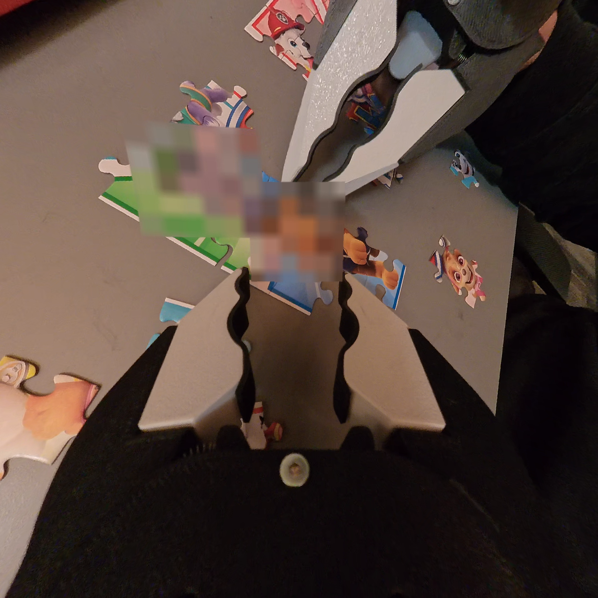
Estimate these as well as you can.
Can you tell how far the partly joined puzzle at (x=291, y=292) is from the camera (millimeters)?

166 mm.

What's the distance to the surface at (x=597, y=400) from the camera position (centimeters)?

20.5 cm.

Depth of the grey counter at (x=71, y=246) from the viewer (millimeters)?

122 mm.

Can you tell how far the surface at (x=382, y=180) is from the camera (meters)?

0.226 m.

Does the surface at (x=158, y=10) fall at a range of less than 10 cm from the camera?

No.

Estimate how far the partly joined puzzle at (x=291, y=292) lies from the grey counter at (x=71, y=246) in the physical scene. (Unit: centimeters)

11.6 cm.

